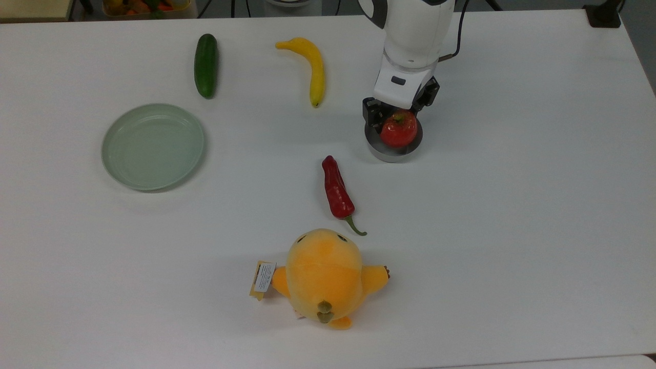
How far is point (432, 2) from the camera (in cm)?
58.4
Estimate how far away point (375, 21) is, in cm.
68.0
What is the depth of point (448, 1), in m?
0.591
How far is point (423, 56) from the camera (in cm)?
66.9
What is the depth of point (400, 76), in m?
0.713
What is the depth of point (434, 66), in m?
0.706
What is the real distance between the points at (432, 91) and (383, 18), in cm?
21.4
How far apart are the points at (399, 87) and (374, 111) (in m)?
0.122
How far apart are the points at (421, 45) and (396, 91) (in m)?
0.080
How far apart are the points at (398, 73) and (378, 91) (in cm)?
4.0
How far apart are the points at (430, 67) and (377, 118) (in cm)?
17.7
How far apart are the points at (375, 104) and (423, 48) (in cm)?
17.5
